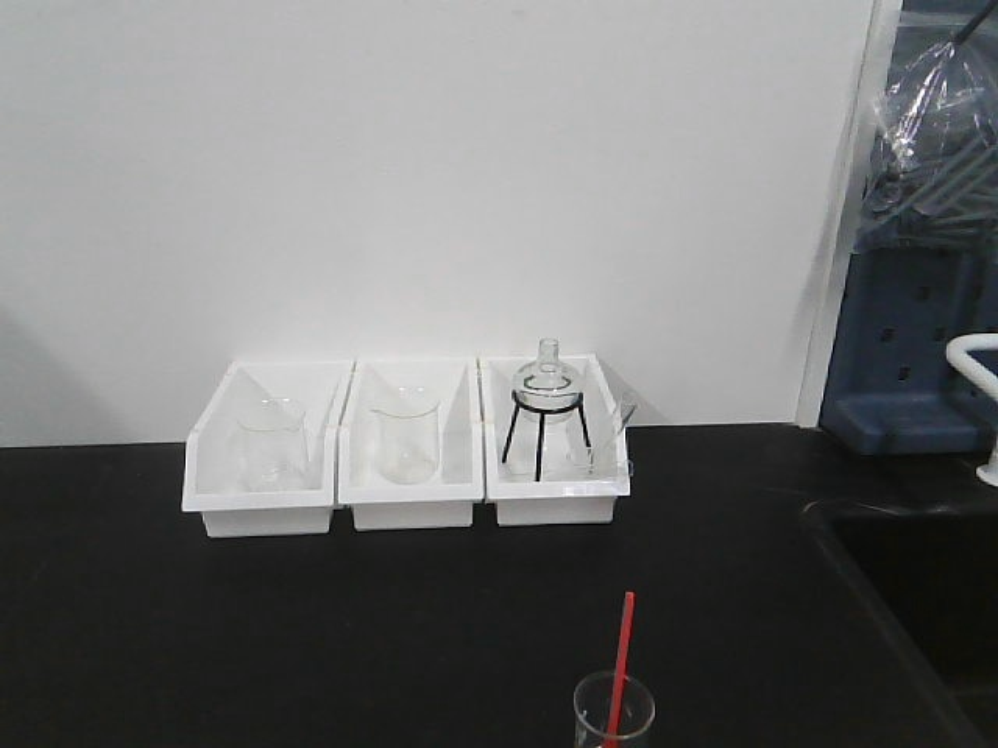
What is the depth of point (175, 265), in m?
0.93
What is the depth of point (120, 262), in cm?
92.8
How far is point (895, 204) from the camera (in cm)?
85.9
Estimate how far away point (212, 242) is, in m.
0.92
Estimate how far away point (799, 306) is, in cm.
100.8
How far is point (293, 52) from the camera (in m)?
0.85
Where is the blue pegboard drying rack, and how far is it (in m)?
(923, 281), 0.967 m
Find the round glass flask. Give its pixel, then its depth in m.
(549, 391), 0.899 m
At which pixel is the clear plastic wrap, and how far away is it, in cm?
(934, 164), 85.7 cm
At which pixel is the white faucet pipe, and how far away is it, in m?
(958, 351), 0.839 m
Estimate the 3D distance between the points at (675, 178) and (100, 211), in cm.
68.2
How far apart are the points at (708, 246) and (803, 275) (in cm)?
13.8
